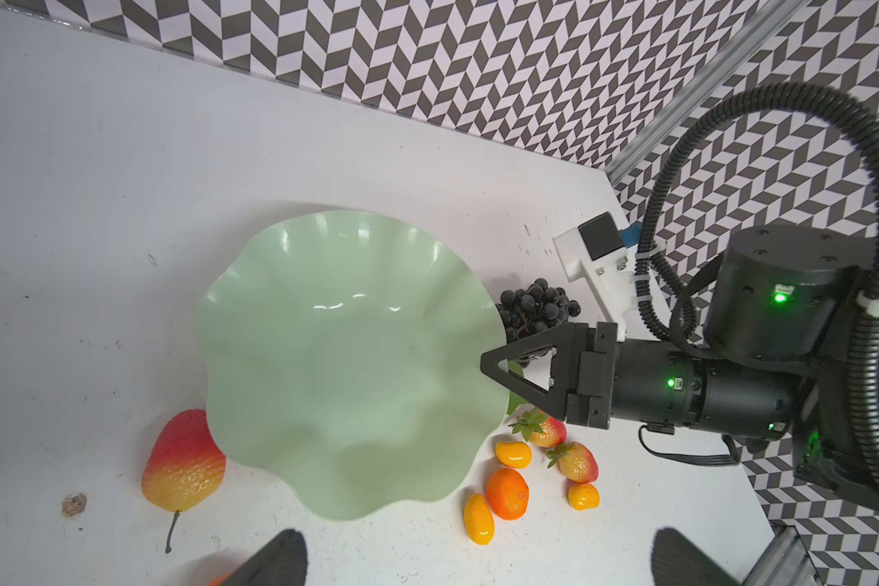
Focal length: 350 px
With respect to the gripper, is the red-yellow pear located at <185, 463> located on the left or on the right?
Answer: left
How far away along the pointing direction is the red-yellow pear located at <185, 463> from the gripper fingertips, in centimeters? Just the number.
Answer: 9.3
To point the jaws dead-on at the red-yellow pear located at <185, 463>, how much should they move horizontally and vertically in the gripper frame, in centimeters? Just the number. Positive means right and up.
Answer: [-16.2, -7.2]
